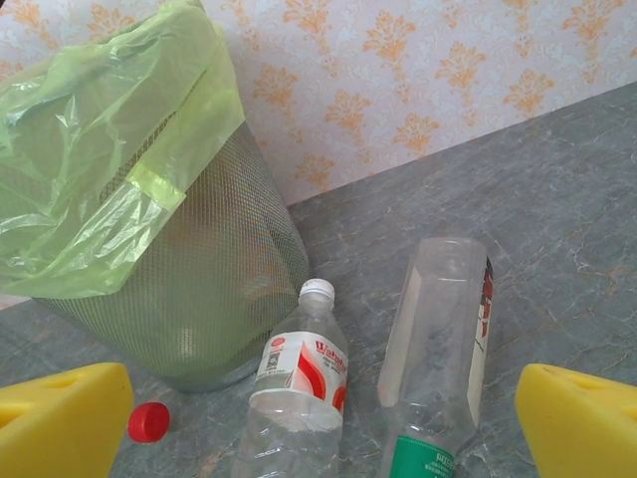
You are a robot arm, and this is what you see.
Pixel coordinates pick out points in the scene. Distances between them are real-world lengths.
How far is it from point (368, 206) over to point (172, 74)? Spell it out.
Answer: thirty-one centimetres
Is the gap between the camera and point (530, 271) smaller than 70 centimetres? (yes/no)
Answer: yes
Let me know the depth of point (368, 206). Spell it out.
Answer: forty-nine centimetres
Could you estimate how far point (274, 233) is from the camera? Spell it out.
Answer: thirty-five centimetres
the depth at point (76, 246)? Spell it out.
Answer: twenty-three centimetres
